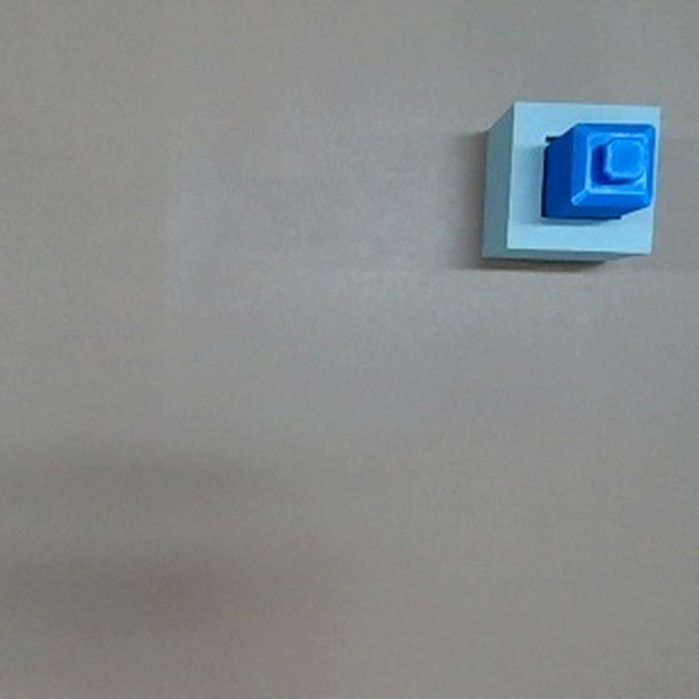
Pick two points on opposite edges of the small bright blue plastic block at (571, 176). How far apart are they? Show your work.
Actual size ≈ 9.4 cm
Opposite edges: (569, 258), (573, 105)
Size in pixels = √((573 − 569)² + (258 − 105)²) = 153 px
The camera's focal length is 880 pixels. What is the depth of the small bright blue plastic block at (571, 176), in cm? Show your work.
Distance from the camera = focal length × actual size / size in pixels = 880 × 9.4 / 153 = 54.1 cm
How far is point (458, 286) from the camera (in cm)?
63.0
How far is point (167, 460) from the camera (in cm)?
64.6
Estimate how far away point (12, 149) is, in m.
0.626
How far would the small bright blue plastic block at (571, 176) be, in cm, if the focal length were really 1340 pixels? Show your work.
Distance from the camera = focal length × actual size / size in pixels = 1340 × 9.4 / 153 = 82.3 cm
